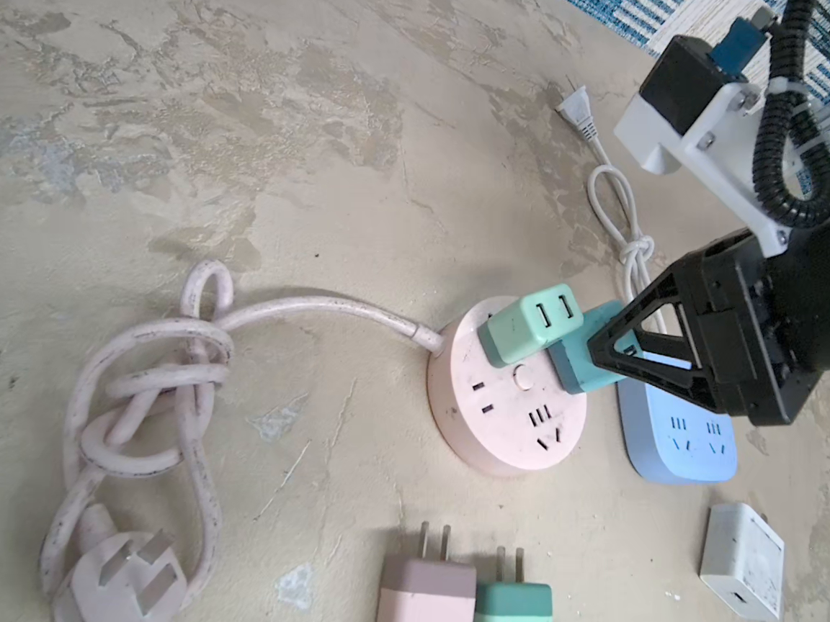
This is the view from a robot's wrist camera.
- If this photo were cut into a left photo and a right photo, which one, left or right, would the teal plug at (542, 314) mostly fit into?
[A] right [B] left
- A
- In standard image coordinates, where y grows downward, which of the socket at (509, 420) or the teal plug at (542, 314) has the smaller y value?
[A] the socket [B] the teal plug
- B
